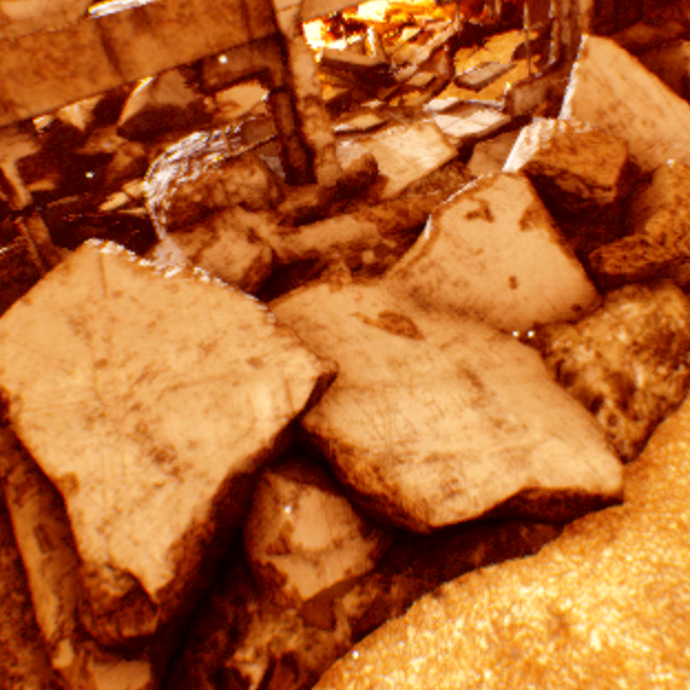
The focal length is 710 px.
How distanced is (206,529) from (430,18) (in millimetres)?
12756

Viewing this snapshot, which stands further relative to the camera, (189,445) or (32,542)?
(32,542)

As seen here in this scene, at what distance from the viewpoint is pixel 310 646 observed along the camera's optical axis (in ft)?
18.9

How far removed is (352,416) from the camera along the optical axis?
6.11m

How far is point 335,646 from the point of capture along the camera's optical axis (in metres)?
5.78

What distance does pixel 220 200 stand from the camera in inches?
315

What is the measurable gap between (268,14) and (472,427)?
477 centimetres

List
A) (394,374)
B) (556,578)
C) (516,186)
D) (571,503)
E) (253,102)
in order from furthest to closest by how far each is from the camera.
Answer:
(253,102) > (516,186) > (394,374) > (571,503) > (556,578)

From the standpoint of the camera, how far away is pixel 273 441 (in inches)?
226

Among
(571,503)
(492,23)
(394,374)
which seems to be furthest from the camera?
(492,23)

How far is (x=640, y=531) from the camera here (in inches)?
229

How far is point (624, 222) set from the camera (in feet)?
26.2

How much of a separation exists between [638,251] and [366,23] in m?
10.5

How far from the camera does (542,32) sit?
42.8ft

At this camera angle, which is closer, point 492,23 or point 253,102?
point 253,102

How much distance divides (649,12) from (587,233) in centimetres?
638

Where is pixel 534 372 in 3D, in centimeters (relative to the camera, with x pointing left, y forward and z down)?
(-187, 694, 22)

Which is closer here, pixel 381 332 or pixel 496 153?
pixel 381 332

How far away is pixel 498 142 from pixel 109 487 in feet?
23.7

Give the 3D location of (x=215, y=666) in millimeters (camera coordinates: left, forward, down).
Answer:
(905, 5748, 2259)

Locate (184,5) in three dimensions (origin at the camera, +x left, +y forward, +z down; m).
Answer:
(1.60, 6.70, -3.40)

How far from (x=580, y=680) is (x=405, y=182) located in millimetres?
5970

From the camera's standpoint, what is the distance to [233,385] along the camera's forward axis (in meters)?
5.99
